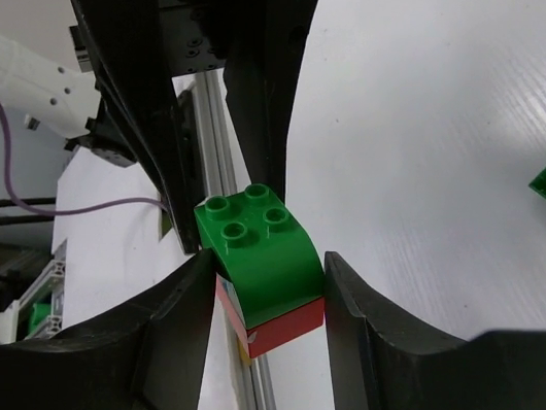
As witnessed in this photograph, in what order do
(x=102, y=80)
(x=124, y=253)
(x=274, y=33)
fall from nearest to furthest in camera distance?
(x=274, y=33) < (x=102, y=80) < (x=124, y=253)

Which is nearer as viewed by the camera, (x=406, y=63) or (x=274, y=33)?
(x=274, y=33)

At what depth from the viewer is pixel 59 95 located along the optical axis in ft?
1.377

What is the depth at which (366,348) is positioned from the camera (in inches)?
2.72

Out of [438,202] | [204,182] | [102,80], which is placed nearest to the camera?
[102,80]

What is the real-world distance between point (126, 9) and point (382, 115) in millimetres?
269

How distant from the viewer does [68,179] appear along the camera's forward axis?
98.7cm

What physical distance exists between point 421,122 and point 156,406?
29.0 centimetres

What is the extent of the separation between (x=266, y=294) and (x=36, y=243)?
3.018 meters

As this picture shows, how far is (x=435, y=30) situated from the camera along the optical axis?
32.2cm

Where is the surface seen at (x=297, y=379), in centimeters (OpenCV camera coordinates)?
(2.1, 15.0, 34.6)

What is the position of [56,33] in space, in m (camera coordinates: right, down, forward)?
(-0.367, -0.291, 0.691)

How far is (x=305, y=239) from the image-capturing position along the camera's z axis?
14.3 cm

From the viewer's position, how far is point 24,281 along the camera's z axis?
2041mm

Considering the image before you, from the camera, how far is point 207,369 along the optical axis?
1.401ft

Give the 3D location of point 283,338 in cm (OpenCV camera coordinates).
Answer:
(0.4, 4.9, 14.8)

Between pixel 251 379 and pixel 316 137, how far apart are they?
242 millimetres

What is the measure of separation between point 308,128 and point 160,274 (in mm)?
294

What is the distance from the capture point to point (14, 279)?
1992 mm

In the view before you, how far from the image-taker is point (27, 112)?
0.418 m

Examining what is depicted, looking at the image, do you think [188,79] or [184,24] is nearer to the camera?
[184,24]

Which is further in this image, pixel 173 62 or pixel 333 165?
pixel 333 165

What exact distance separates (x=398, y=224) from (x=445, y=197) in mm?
41
